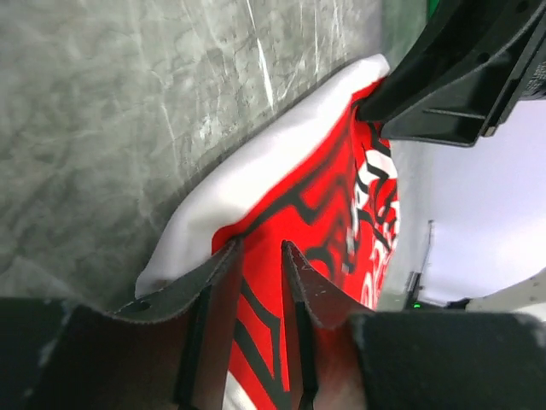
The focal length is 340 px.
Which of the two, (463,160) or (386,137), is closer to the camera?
(386,137)

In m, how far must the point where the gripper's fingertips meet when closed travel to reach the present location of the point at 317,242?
0.051

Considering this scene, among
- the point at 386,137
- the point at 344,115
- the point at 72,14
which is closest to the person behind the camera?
the point at 72,14

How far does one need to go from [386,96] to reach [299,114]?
4.26 inches

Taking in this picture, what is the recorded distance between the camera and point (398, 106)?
260mm

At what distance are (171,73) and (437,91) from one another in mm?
186

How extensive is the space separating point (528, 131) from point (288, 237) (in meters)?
0.751

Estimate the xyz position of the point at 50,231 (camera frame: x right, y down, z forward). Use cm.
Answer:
(-6.1, 0.7, 9.1)

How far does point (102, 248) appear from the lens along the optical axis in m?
0.105

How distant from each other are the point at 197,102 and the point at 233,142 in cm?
2.7

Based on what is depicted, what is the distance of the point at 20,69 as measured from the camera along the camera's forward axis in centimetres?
8.0

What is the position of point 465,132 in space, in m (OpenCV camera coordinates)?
(0.148, -0.057, 0.253)

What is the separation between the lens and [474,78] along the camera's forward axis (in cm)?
22.8

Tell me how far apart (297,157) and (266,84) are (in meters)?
0.040

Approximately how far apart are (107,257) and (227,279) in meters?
0.039

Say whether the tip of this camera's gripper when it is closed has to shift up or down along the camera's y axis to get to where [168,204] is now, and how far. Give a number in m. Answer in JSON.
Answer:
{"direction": "up", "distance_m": 0.019}

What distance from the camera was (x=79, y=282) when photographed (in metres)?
0.100

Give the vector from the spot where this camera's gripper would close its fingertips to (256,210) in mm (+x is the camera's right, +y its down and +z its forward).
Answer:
(-1, -16, 1)

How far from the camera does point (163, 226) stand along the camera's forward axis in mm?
124

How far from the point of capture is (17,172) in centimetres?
8.3

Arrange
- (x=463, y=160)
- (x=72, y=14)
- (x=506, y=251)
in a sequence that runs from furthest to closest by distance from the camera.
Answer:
(x=506, y=251) > (x=463, y=160) > (x=72, y=14)

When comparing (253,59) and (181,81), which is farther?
(253,59)

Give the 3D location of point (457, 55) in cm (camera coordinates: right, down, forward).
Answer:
(14.2, -11.6, 25.2)

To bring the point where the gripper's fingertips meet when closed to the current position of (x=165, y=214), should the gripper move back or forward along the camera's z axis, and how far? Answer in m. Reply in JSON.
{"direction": "back", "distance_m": 0.025}

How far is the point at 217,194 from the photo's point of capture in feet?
0.427

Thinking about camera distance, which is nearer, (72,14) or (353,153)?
(72,14)

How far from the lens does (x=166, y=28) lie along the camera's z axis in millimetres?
113
